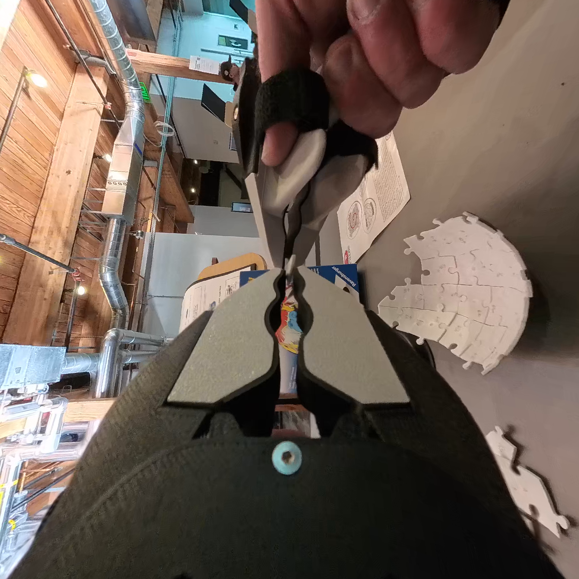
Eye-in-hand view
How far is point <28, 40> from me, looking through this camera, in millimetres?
about 2731 mm
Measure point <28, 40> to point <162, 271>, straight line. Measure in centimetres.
about 329.5 cm
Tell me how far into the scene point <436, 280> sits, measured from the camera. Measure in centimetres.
about 21.6 cm
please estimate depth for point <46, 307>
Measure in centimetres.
about 269.3 cm
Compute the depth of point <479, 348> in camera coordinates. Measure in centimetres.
about 16.8 cm
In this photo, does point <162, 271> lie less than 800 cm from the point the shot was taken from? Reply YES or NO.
YES
